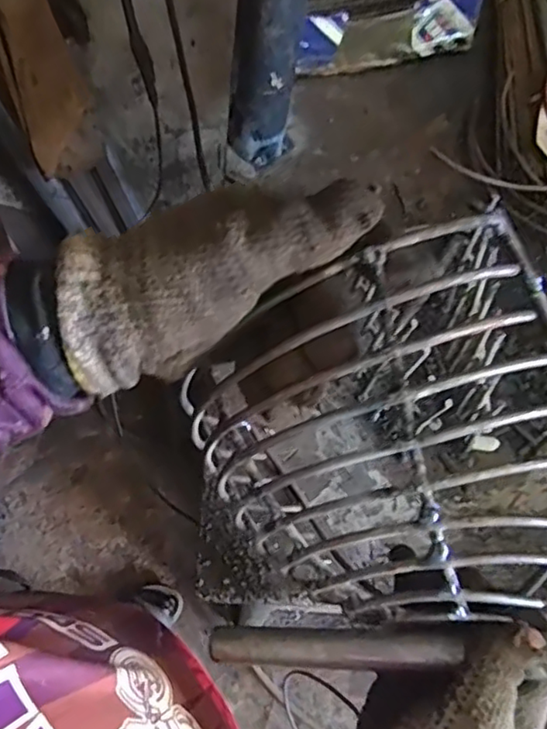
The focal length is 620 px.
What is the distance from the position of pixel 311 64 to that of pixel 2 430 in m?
0.524

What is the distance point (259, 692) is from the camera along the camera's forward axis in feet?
3.838

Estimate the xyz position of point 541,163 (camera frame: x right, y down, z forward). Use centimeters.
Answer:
(24.3, -18.1, 60.0)

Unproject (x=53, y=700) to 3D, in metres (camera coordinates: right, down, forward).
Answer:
(-0.098, 0.149, 0.257)

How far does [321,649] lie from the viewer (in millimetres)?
349

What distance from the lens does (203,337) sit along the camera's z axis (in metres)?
0.281

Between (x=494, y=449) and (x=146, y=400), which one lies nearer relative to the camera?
(x=494, y=449)

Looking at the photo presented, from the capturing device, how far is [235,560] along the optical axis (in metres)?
0.425

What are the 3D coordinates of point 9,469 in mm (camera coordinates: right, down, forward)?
(-599, 239, 1357)

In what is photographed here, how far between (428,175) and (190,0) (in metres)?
0.652

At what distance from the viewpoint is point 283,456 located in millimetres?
474

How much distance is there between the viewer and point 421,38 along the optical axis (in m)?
0.663

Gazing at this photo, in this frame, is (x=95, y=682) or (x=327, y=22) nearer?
(x=95, y=682)

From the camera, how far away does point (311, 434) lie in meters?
0.487

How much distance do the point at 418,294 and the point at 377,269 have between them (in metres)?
0.021

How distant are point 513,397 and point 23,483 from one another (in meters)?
1.155

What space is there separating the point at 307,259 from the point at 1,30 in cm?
81.7

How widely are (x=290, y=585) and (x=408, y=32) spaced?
1.794ft

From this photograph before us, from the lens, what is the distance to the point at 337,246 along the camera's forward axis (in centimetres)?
25.7

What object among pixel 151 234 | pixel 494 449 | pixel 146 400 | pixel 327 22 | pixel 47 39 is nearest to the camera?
pixel 151 234

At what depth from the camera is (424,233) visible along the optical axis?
276 millimetres

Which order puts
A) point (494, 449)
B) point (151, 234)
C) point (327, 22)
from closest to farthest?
point (151, 234) < point (494, 449) < point (327, 22)

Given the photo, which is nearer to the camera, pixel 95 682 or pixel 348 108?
pixel 95 682
